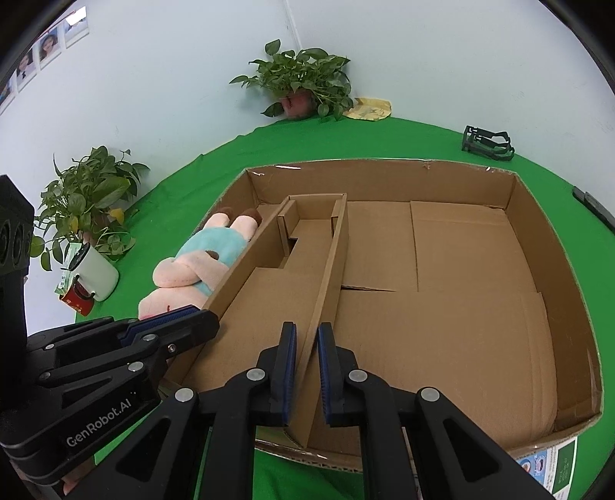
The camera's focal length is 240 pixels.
What depth does the camera see the spot at pixel (407, 214) at in mm?
Answer:
Looks like 313 mm.
Quick sanity check: the spot at pixel (314, 435) more than 60 mm out from the camera? Answer yes or no.
Answer:
yes
Estimate depth: the spot at pixel (299, 236). [mm]
Answer:
Looks like 275 mm.
